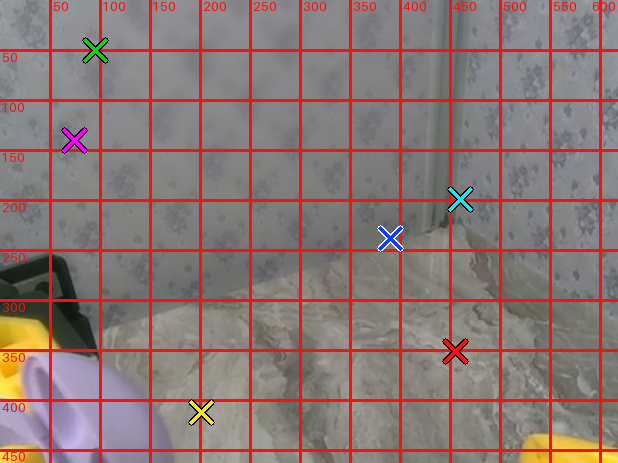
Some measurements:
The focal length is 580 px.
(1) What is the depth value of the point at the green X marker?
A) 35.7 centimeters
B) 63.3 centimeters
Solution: B
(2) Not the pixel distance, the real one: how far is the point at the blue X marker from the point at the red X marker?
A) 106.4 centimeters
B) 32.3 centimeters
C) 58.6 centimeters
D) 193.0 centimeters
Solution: B
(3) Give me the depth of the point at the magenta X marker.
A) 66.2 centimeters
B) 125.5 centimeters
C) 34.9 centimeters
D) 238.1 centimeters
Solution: A
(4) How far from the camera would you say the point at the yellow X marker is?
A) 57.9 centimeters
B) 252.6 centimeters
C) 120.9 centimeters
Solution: A
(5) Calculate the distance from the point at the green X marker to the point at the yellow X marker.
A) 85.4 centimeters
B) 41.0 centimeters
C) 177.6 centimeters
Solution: B
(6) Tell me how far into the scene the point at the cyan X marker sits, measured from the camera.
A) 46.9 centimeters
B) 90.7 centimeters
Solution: B
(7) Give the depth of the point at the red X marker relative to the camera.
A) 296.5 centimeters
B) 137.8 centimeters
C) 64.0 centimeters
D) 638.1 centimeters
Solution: C
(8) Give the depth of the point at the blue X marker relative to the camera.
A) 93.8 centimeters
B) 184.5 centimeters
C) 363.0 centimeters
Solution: A
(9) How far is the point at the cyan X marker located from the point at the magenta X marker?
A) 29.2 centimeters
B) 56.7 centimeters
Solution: B
